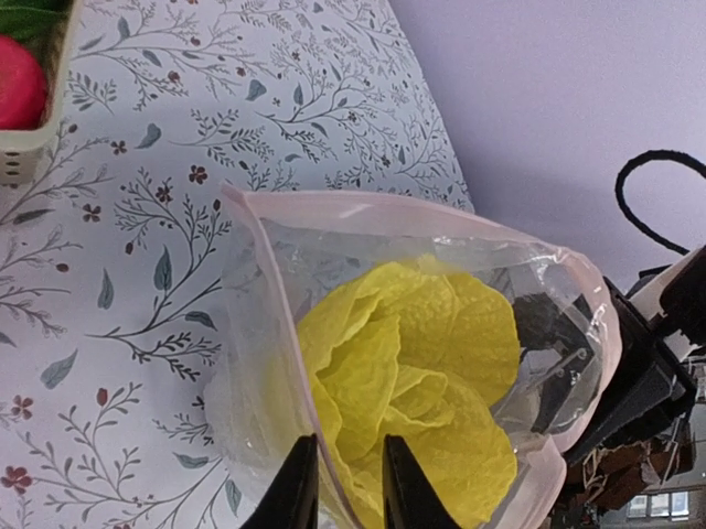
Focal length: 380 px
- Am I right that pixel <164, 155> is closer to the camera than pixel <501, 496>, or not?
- Nope
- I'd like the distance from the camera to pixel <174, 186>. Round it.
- That's 26 centimeters.
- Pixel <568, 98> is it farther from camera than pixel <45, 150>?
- Yep
